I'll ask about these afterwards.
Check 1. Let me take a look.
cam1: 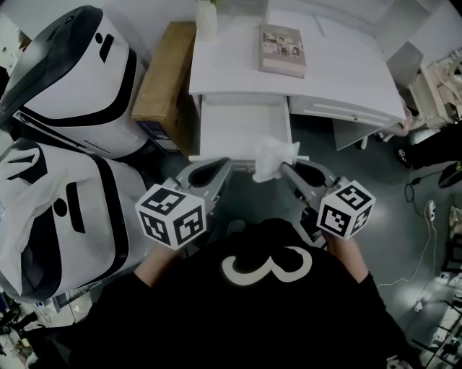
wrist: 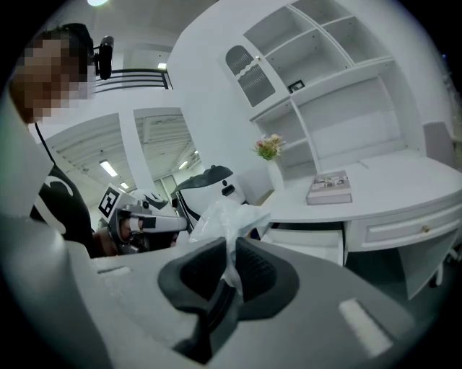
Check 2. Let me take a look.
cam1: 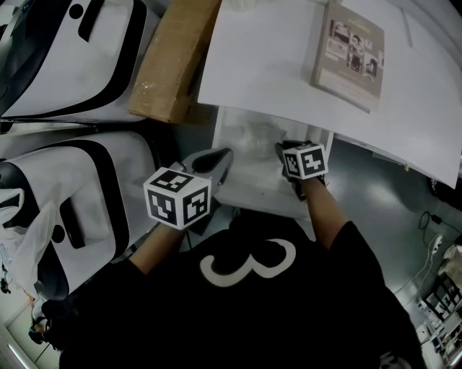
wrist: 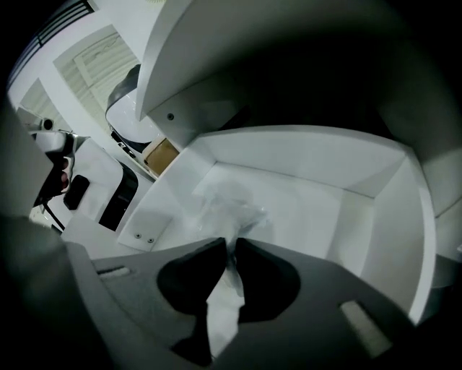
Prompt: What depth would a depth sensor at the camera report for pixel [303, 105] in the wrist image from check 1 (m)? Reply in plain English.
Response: Pixel [303, 105] in the wrist image from check 1 lies at roughly 0.63 m from the camera.

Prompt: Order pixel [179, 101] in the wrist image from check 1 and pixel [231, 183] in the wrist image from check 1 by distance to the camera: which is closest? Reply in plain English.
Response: Out of pixel [179, 101] in the wrist image from check 1 and pixel [231, 183] in the wrist image from check 1, closest to the camera is pixel [231, 183] in the wrist image from check 1.

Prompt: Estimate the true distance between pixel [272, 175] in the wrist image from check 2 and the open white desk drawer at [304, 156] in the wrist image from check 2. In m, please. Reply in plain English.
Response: A string stretched from pixel [272, 175] in the wrist image from check 2 to the open white desk drawer at [304, 156] in the wrist image from check 2 would measure 0.07 m.

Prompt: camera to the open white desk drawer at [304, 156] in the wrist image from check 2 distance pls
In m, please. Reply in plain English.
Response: Measured from the camera, the open white desk drawer at [304, 156] in the wrist image from check 2 is 0.12 m away.

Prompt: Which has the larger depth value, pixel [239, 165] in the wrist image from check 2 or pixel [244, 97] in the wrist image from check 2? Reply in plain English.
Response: Looking at pixel [239, 165] in the wrist image from check 2 and pixel [244, 97] in the wrist image from check 2, the one further back is pixel [244, 97] in the wrist image from check 2.

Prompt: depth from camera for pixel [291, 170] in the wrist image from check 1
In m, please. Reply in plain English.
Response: The scene depth at pixel [291, 170] in the wrist image from check 1 is 0.87 m.

